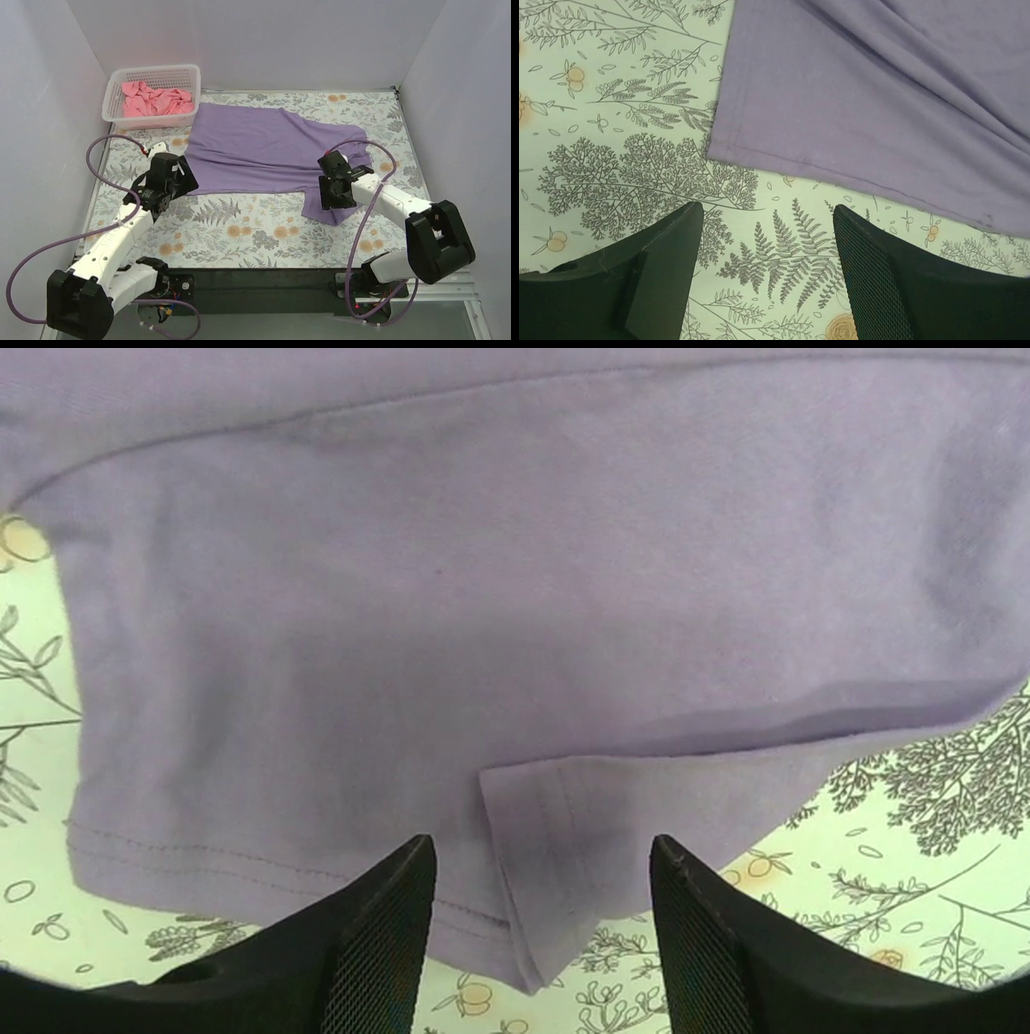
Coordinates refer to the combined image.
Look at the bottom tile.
does the folded-over sleeve hem at (531, 810) fall within 30 mm of gripper tips
Write 1 for yes and 0 for no. 1
